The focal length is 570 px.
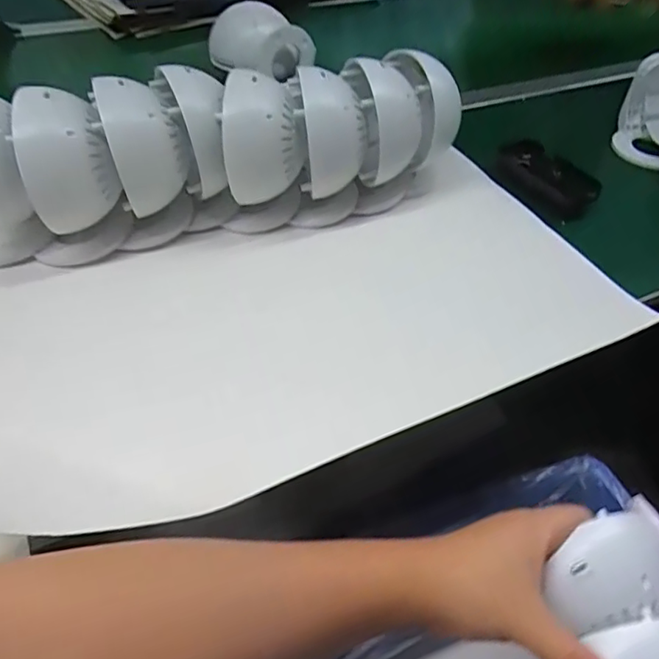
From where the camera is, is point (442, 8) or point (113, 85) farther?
point (442, 8)

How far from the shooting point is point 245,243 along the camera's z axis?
50.5cm

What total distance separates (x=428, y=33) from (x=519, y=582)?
1.23m

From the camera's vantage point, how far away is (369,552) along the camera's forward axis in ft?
1.04

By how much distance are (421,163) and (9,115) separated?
0.34 metres

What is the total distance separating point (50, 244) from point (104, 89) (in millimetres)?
133

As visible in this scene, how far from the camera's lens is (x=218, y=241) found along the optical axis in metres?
0.51

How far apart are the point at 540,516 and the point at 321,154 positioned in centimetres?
32.1

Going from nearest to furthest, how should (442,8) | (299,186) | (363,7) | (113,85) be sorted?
(113,85) < (299,186) < (363,7) < (442,8)

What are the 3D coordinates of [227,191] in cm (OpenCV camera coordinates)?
(-9.0, -12.2, 50.1)

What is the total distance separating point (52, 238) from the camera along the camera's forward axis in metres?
0.47

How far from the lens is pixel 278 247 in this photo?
19.96 inches

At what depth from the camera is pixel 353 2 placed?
100.2 centimetres

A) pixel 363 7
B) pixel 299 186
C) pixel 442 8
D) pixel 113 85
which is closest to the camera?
pixel 113 85

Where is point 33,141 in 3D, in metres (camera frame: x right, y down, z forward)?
(-0.216, -0.138, 0.420)

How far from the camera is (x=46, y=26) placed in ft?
2.80

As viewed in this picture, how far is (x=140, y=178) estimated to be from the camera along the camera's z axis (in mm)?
458

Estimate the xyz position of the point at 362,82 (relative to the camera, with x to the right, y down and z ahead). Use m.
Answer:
(0.030, -0.224, 0.503)

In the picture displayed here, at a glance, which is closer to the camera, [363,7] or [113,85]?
[113,85]

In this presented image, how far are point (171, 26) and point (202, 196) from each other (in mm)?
541

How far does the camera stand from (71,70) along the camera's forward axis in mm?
894

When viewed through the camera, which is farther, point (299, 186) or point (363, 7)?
point (363, 7)
